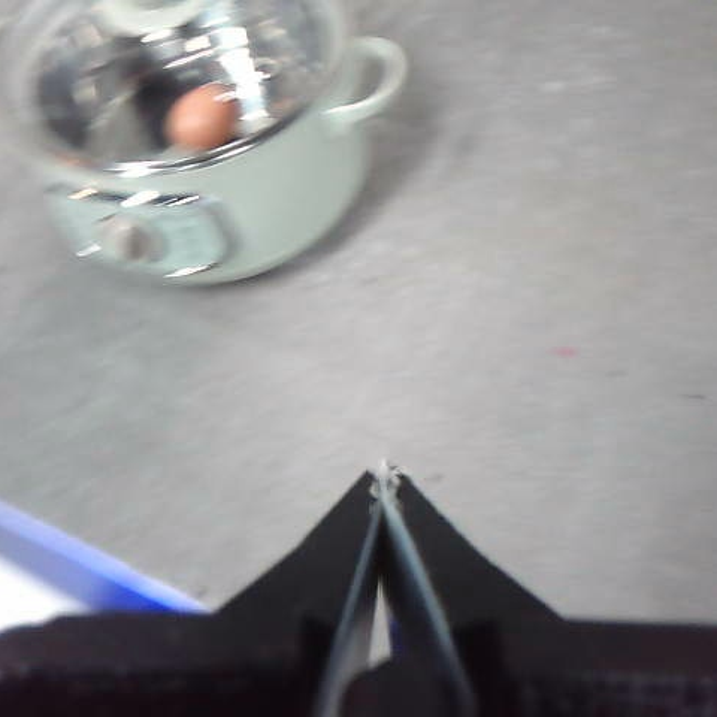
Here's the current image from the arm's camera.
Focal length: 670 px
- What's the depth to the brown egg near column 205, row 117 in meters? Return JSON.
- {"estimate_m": 0.484}
